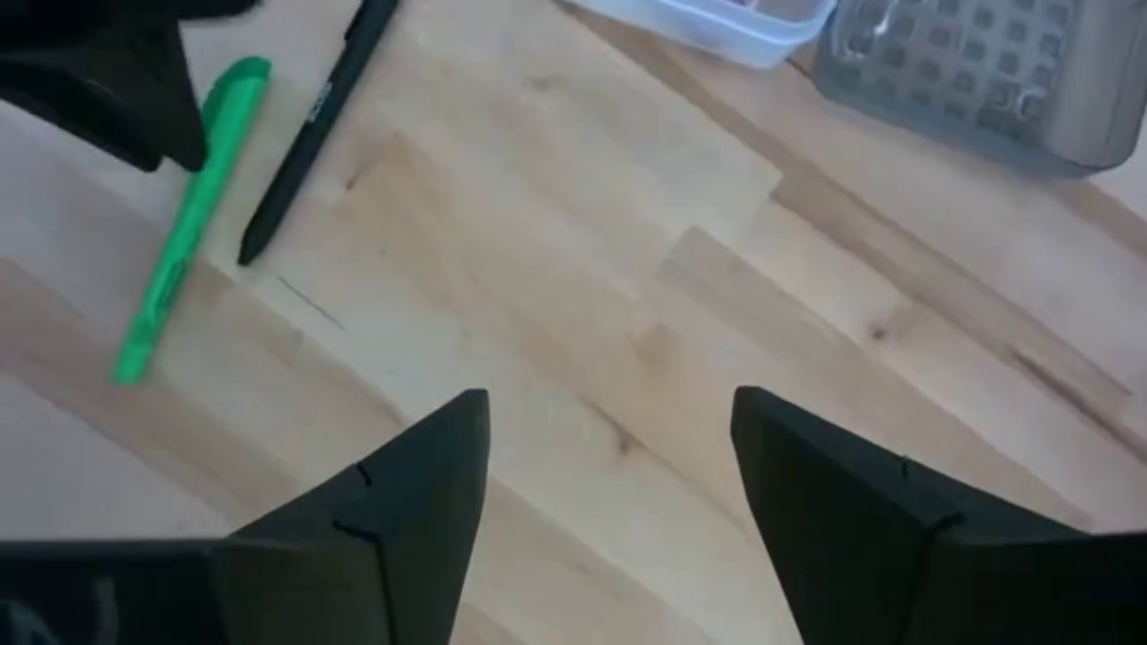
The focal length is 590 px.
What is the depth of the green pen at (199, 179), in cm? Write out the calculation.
Real size ≈ 14.0 cm
Opposite edges: (115, 381), (250, 58)
Size in pixels = √((250 - 115)² + (381 - 58)²) = 350 px
Distance from the camera = focal length × real size / size in pixels = 590 × 14.0 / 350 = 23.6 cm
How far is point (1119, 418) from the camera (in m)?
0.259
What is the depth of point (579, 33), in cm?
25.8
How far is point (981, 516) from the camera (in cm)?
6.3
